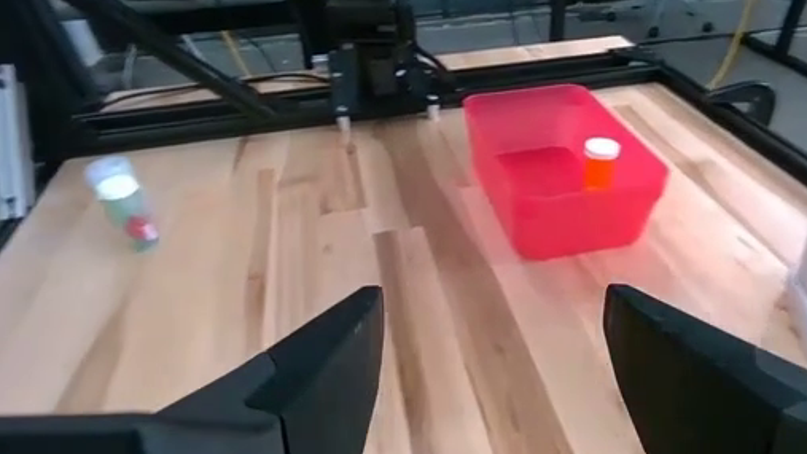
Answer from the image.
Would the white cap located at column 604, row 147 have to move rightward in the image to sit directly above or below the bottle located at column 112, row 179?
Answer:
no
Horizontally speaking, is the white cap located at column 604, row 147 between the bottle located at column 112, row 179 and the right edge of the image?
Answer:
yes
